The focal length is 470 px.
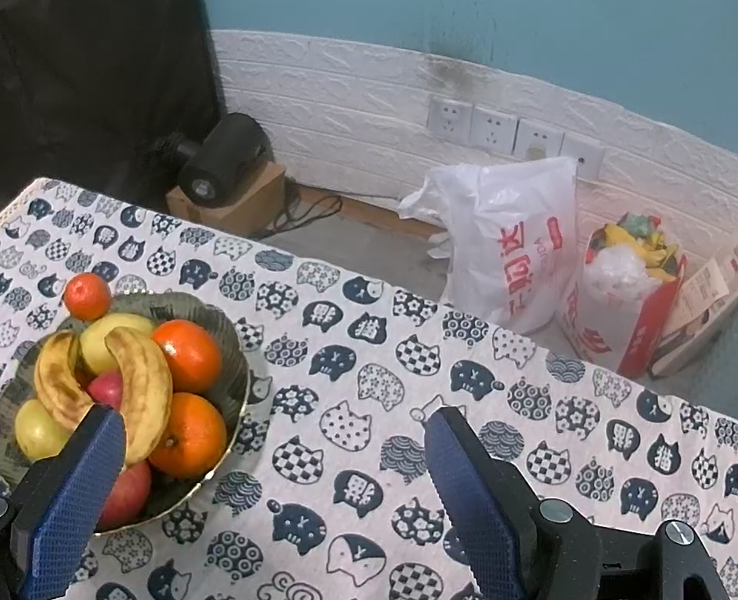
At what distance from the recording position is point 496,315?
0.820 metres

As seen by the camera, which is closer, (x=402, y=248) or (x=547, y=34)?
(x=547, y=34)

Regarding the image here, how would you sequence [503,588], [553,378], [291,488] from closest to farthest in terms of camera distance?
[503,588] → [291,488] → [553,378]

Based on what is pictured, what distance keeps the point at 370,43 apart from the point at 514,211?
40.0 centimetres

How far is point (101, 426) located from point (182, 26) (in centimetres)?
97.4

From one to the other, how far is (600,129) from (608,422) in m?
0.556

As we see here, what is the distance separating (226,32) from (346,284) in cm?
75.4

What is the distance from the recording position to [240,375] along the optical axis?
36.1cm

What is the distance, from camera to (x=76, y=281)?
376mm

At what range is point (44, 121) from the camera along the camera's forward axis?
0.625 m

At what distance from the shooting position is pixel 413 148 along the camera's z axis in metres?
0.917

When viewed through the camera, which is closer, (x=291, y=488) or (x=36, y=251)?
(x=291, y=488)

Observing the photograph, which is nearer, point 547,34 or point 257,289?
point 257,289

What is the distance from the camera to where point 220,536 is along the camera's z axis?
0.298 metres

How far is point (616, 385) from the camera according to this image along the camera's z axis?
1.267 ft

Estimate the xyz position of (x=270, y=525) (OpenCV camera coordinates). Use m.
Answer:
(-0.065, 0.162, 0.308)

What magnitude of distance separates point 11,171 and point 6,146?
6.6cm

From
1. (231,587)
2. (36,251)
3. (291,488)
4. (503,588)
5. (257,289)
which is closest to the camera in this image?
(503,588)

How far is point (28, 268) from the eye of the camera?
0.494 m

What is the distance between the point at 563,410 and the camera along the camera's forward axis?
385 mm

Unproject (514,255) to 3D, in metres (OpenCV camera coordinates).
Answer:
(0.249, -0.074, 0.778)

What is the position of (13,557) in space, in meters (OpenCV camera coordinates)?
(-0.059, 0.046, 0.056)

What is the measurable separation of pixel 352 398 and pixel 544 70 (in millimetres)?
640
